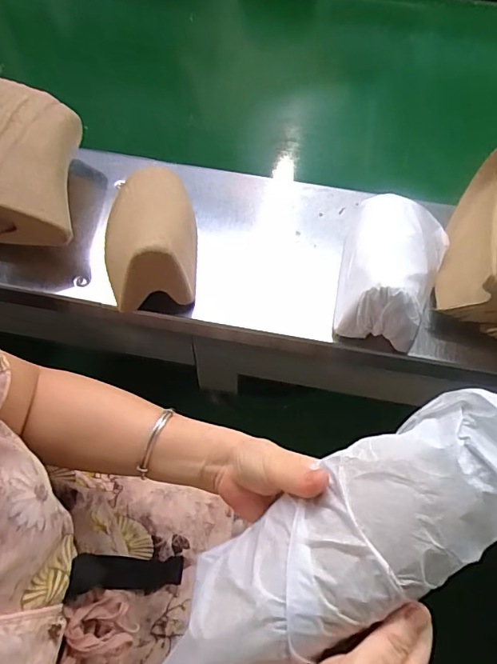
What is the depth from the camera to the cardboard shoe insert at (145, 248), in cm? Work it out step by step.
Edge pixels: (136, 170), (136, 310)
Physical span across the line of sight ~ 16.5 cm
Span in the image = 310 - 170 = 140 px
Focal length ~ 480 px
Depth = focal length * physical span / span in the image = 480 * 16.5 / 140 = 56.6 cm
